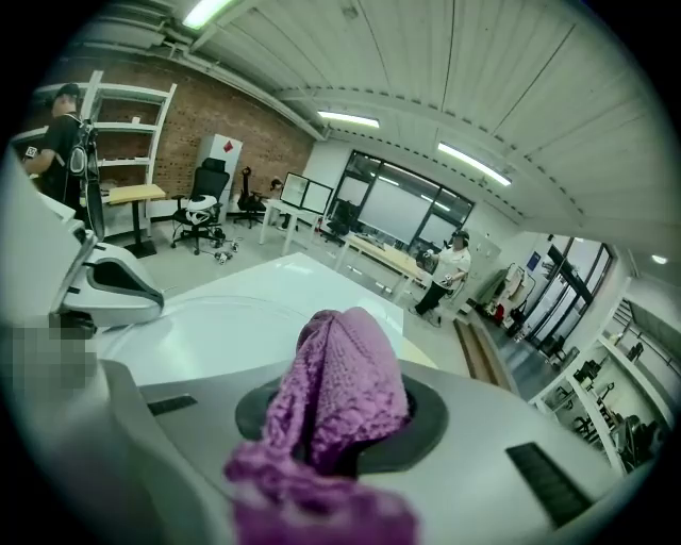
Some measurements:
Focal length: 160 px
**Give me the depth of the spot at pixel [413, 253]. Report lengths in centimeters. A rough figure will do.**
I'd estimate 418 centimeters.

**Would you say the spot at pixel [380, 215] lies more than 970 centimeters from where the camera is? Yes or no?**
No.

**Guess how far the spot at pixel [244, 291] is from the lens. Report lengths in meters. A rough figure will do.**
The camera is 0.23 meters from the spot at pixel [244, 291].

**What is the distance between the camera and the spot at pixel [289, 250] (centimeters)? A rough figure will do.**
About 279 centimeters from the camera.

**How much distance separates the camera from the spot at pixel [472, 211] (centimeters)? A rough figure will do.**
About 312 centimeters.

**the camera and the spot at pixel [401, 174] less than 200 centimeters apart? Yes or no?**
No.

